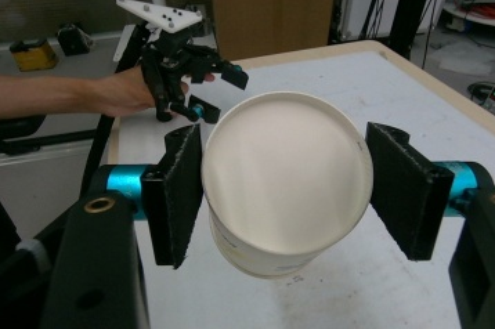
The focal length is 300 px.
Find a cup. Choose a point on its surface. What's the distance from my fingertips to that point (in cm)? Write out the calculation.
Where the fingertips would meet: at (283, 180), depth ≈ 11.2 cm
Cup: at (285, 184), depth ≈ 9.6 cm
Forward = object depth − fingertip depth = 9.6 − 11.2 = -1.6 cm
Right of the fingertips ≈ -0.1 cm
Down from the fingertips ≈ 0.0 cm
Distance = √(forward² + right² + down²) = √((-1.6)² + (-0.1)² + 0.0²) = 1.6 cm
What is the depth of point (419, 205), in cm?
7.8
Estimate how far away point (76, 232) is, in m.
0.061
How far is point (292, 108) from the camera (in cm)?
10.2
